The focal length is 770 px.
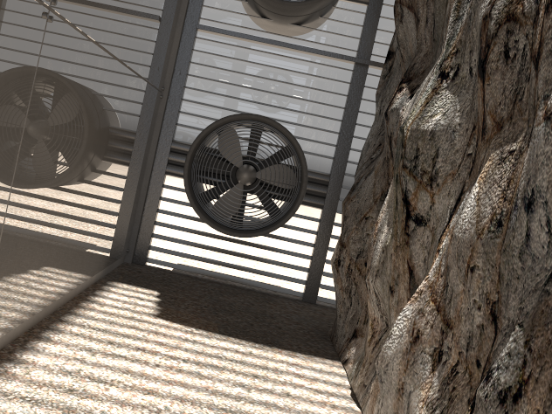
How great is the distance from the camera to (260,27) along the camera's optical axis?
11334 mm

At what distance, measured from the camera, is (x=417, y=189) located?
5697 millimetres

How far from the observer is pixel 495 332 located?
400cm

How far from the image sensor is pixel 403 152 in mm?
5888

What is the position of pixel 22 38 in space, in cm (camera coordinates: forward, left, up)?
(466, 157, 104)

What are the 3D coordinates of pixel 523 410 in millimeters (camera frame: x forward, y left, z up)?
(3356, -1030, -846)

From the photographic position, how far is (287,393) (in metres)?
6.54

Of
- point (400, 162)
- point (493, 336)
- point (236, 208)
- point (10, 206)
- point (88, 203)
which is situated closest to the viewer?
point (493, 336)

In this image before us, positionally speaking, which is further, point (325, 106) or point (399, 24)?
point (325, 106)

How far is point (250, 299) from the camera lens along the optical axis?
10601 millimetres

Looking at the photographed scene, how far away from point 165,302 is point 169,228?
2567 millimetres

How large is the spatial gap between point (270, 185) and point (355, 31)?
2.58 m

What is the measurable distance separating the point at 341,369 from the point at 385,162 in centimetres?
217

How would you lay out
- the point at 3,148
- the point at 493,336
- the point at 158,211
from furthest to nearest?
1. the point at 158,211
2. the point at 3,148
3. the point at 493,336

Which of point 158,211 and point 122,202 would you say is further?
point 158,211

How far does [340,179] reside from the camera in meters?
11.3

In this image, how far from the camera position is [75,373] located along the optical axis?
225 inches

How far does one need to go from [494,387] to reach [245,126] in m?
7.09

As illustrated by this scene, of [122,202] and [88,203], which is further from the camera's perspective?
[122,202]

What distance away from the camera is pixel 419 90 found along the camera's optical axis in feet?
22.2

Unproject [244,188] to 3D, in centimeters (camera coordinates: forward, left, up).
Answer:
(1099, 45, 27)

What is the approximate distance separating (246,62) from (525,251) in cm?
815

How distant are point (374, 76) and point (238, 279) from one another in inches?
141
